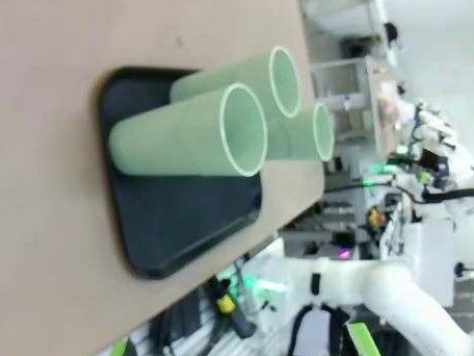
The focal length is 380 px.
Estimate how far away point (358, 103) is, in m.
1.954
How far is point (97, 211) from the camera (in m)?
0.398
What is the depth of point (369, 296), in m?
0.775
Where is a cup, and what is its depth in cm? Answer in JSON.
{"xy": [211, 133], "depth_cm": 32.1}
